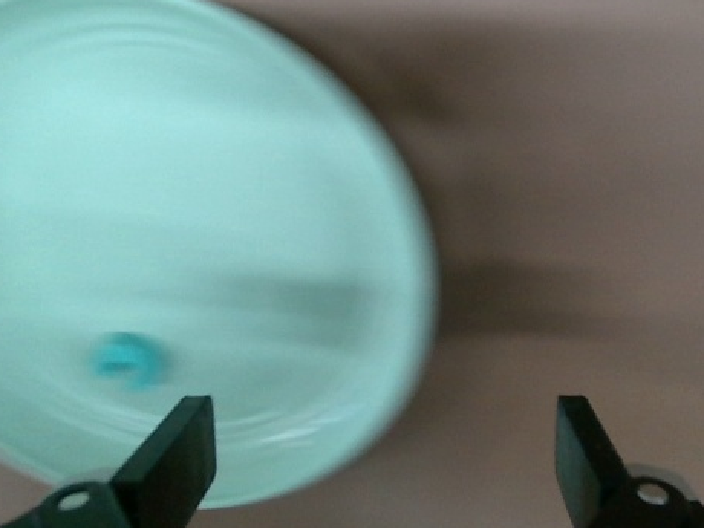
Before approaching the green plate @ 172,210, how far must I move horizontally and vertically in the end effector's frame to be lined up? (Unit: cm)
To center the green plate @ 172,210 on the tool axis, the gripper moves 8.0 cm to the left and 4.9 cm up.
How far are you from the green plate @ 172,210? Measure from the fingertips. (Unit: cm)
Measured at the fingertips, my distance to the green plate @ 172,210 is 10.7 cm.
